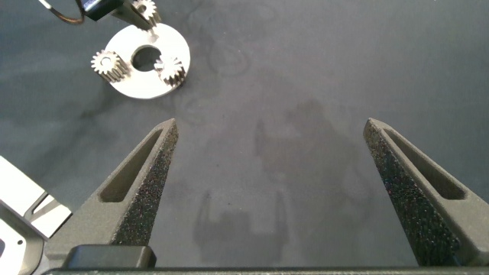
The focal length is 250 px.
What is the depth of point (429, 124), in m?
0.400
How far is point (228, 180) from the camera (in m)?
0.363
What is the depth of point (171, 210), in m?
0.349
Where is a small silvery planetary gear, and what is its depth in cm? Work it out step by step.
Position in the image: (109, 66)
Edge pixels: (100, 75), (119, 56)
Span in pixels = sqrt((119 - 100)^2 + (75 - 56)^2) = 27 px
Actual span ≈ 3.9 cm
Distance from the camera = focal length * actual span / span in pixels = 250 * 3.9 / 27 = 36.1 cm
